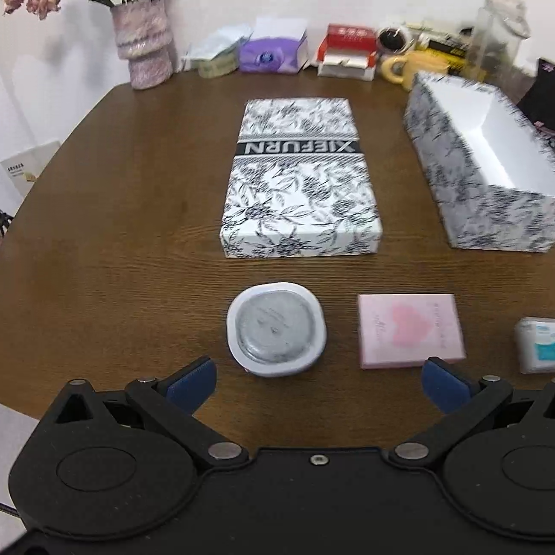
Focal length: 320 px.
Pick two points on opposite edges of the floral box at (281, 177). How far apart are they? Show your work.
Physical size: about 15.6 cm
Endpoints: (229, 179), (368, 175)
Apparent size = sqrt((368 - 229)^2 + (179 - 175)^2) = 139 px
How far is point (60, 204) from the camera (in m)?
0.367
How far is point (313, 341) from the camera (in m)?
0.254
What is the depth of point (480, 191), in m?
0.275
